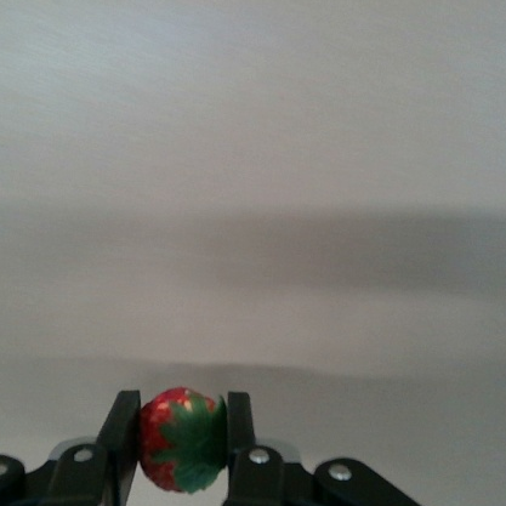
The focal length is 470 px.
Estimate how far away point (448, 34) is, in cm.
15.9
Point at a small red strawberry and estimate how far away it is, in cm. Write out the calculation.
Position in the image: (182, 422)
Edges: (183, 387), (183, 492)
Span in pixels = 492 - 387 = 105 px
Physical span ~ 3.2 cm
Depth = focal length * physical span / span in pixels = 470 * 3.2 / 105 = 14.3 cm
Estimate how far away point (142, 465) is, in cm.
14.8
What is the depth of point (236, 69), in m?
0.168
